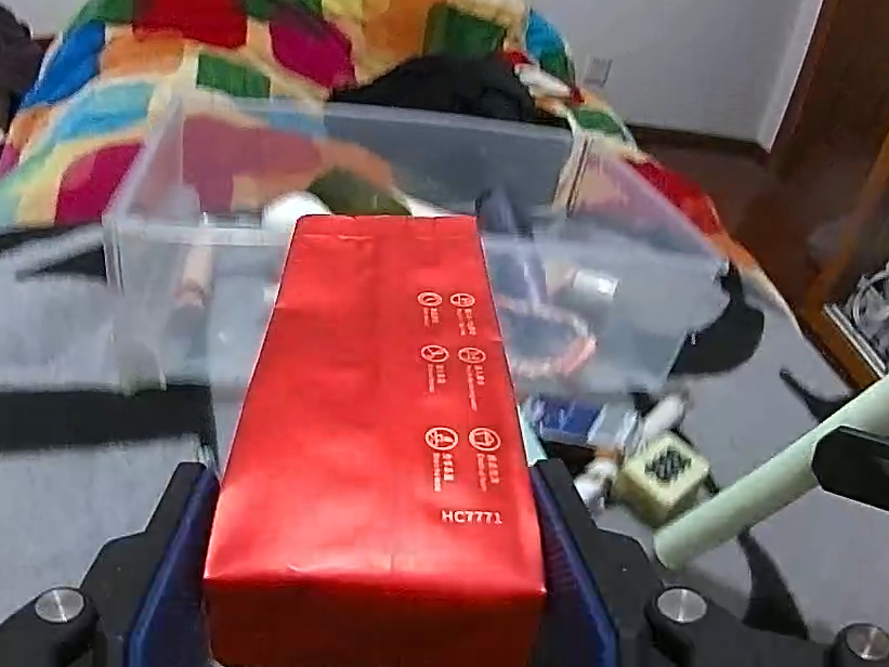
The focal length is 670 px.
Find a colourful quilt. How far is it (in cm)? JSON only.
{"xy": [273, 16], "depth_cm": 86.4}
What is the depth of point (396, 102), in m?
0.81
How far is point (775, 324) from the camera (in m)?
0.37
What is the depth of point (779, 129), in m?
2.21
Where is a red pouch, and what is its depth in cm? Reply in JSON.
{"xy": [375, 539], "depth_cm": 9.5}
